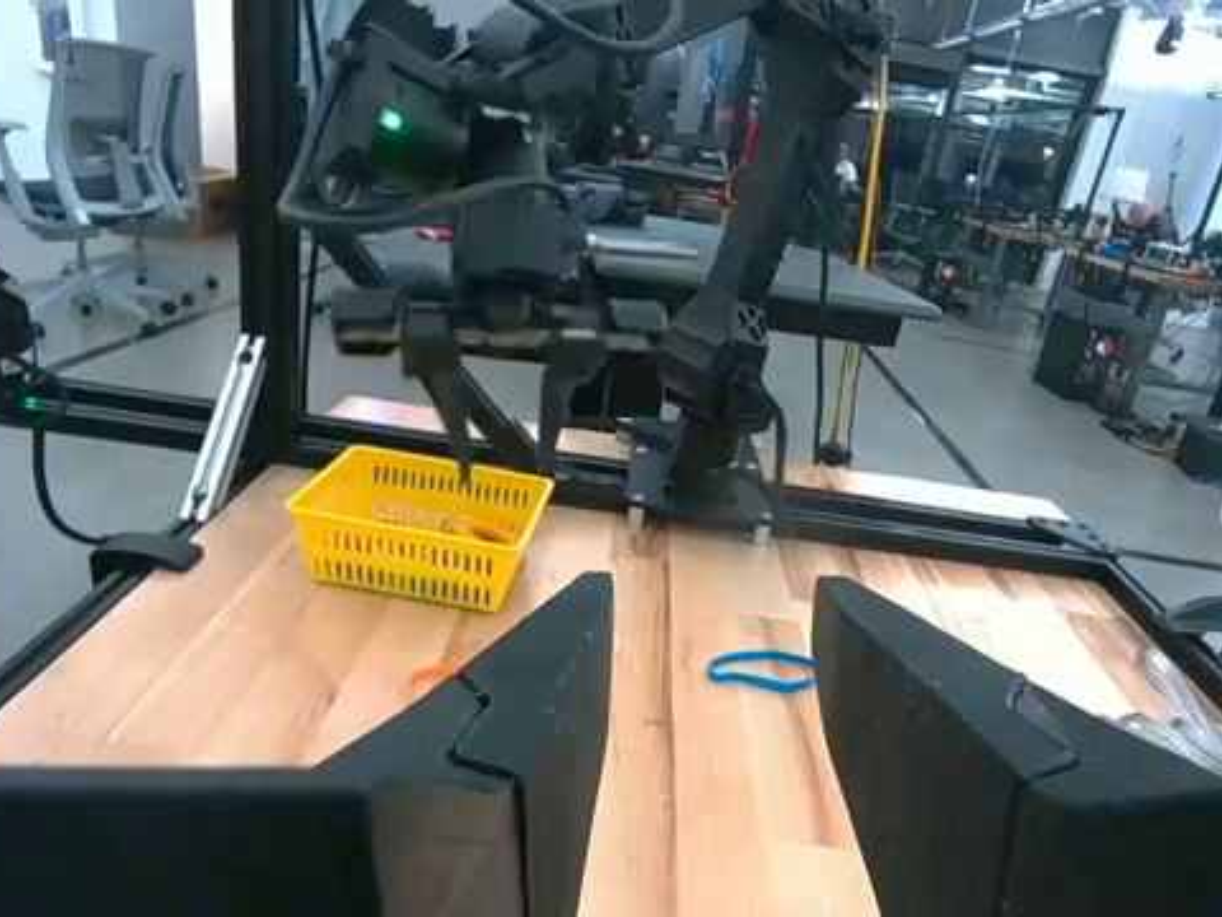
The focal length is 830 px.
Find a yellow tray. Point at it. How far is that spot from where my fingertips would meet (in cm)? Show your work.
Where the fingertips would meet: at (730, 603), depth: about 10.9 cm
Yellow tray: at (416, 536), depth: about 51.5 cm
Forward = object depth - fingertip depth = 51.5 - 10.9 = 40.6 cm
Right of the fingertips: about -15.7 cm
Down from the fingertips: about 2.7 cm
Total distance = sqrt(forward^2 + right^2 + down^2) = sqrt(40.6^2 + (-15.7)^2 + 2.7^2) = 43.6 cm
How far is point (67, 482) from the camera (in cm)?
211.4
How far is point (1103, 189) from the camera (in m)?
4.788
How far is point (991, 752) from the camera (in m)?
0.062
